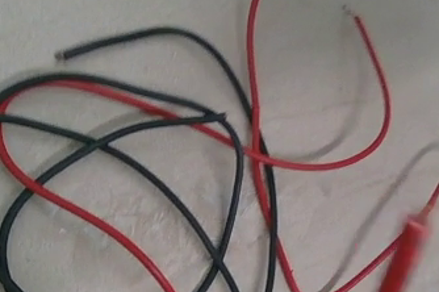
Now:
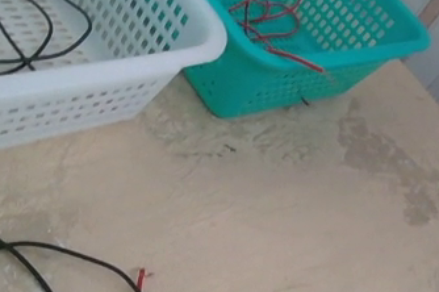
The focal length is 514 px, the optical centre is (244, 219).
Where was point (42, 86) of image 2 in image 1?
out of view
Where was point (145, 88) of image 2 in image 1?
out of view
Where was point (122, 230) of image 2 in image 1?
out of view
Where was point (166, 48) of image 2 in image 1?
out of view
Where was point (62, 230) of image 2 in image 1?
out of view
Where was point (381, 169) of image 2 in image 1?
out of view
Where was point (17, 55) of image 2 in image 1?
out of view
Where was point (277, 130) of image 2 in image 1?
out of view
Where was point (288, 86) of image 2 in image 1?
out of view
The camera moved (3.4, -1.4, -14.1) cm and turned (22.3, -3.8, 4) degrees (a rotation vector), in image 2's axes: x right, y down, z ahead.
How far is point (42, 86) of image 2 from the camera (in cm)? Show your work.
Match in image 1: out of view, so can't triangulate
Depth ≈ 27.6 cm
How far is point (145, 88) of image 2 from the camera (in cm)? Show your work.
Match in image 1: out of view, so can't triangulate
Depth ≈ 37.0 cm
